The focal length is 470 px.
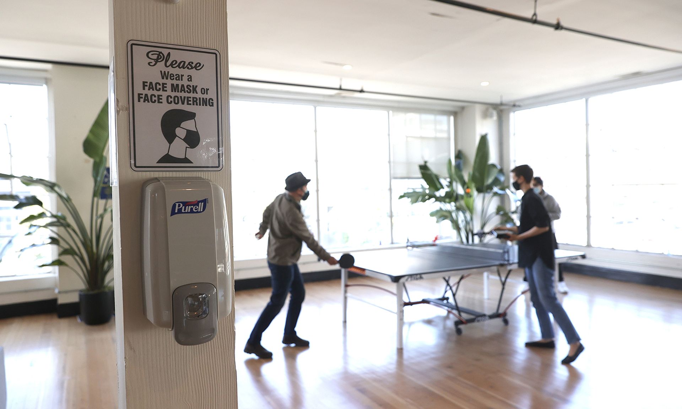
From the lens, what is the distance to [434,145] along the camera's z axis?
8938 millimetres

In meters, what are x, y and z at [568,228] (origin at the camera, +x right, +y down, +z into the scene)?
(3.86, 0.41, 8.04)

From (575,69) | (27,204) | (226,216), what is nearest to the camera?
(226,216)

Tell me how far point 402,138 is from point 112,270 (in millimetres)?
5201

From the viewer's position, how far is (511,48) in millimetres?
5215

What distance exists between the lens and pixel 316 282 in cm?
755

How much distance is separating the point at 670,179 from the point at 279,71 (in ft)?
18.4

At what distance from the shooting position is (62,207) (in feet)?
18.6

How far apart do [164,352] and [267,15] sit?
3.41 m

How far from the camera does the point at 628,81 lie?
6977 millimetres

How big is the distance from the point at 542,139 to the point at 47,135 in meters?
7.67

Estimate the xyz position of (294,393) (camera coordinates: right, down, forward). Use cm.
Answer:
(-33, 133, 335)

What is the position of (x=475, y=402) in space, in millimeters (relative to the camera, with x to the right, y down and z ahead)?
(897, 1317, 3156)

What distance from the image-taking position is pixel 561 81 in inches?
276

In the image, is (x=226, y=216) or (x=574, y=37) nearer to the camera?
(x=226, y=216)

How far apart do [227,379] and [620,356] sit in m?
3.75

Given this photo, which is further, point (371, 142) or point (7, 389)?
point (371, 142)

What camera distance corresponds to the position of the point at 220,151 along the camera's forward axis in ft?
4.57

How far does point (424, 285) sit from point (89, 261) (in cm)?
442

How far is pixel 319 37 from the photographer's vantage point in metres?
4.68

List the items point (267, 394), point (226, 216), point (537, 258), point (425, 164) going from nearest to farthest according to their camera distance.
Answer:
point (226, 216)
point (267, 394)
point (537, 258)
point (425, 164)

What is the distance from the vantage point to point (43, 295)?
576 centimetres
